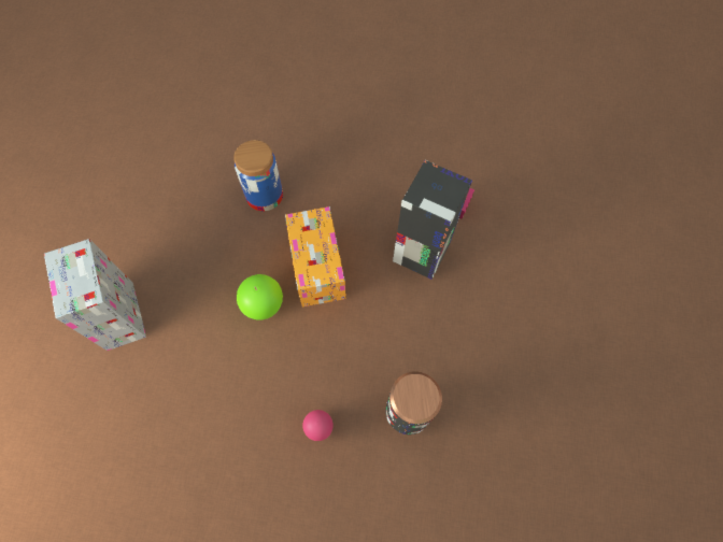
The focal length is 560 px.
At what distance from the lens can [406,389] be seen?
2.344 feet

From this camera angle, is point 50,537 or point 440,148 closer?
point 50,537

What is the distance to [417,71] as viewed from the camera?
1.072m

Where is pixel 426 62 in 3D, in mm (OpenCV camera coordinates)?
(124, -399, 1080)

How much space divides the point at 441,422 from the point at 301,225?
1.175ft

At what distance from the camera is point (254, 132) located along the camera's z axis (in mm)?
1015

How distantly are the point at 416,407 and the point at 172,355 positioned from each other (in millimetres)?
390

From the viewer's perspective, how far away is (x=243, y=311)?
0.838 m

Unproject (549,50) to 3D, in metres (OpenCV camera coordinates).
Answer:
(0.362, -0.427, 1.094)

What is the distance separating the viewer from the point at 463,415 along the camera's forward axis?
0.823m

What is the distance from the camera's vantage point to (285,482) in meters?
0.784

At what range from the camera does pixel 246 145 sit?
0.857m

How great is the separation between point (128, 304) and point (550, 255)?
0.667m

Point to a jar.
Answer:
(258,174)

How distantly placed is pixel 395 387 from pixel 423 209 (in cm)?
23.2

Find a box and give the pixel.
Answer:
(94, 295)

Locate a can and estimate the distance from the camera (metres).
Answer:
(413, 402), 0.708 metres

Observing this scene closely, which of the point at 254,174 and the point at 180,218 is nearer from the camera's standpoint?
the point at 254,174

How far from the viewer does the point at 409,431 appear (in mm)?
775

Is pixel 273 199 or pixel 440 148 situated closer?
pixel 273 199
